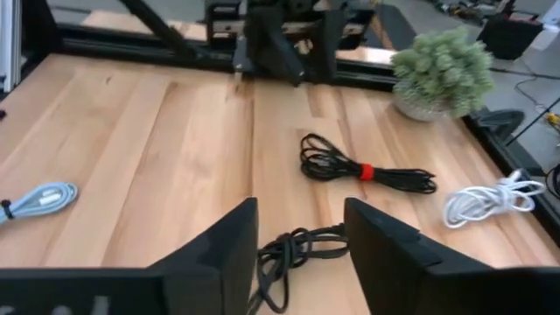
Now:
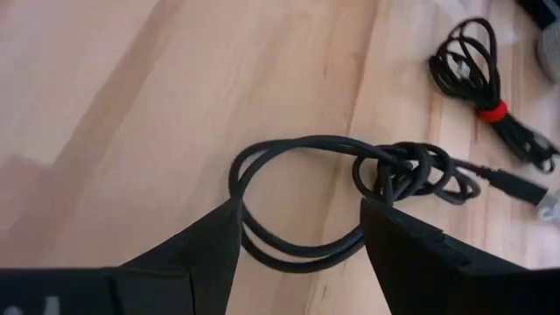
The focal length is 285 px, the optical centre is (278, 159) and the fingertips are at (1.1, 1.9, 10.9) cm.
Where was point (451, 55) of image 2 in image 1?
[311, 157]
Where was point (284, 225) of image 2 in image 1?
out of view
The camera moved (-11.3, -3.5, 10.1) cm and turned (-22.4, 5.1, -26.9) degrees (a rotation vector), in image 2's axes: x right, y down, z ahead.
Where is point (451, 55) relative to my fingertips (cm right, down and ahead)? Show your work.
Same point in image 1: (311, 157)
Lens distortion: small
Without the rotation = (311, 157) rotated by (22.4, -5.1, 26.9) degrees = (312, 55)
Shift in x = 312 − 451 = -139 px
Pixels from centre = 312 − 278 = 34 px
Depth = (focal length × move right − pixels from centre × move ahead) ÷ shift = (285 × (-11.3) − 34 × 10.1) ÷ (-139) = (-3220.5 − 343.4) ÷ (-139) = -3563.9 ÷ (-139) = 25.6 cm
Right of the camera ≈ 15.7 cm
Down from the camera ≈ -9.4 cm
Offset = (right, down, depth) − fingertips = (15.7, -9.4, 25.6) − (1.1, 1.9, 10.9) = (14.6, -11.3, 14.7) cm
Is that point where the fingertips would close? no
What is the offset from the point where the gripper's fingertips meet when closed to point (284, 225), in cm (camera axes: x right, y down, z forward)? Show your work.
Same point in image 1: out of view, so can't triangulate
Depth ≈ 16.2 cm
Right of the camera = (x − centre x) × depth ÷ focal length = (284 − 278) × 16.2 ÷ 285 = 0.3 cm
Down from the camera = (y − centre y) × depth ÷ focal length = (225 − 159) × 16.2 ÷ 285 = 3.8 cm
Offset = (right, down, depth) − fingertips = (0.3, 3.8, 16.2) − (1.1, 1.9, 10.9) = (-0.8, 1.9, 5.3) cm
Is that point where the fingertips would close? no
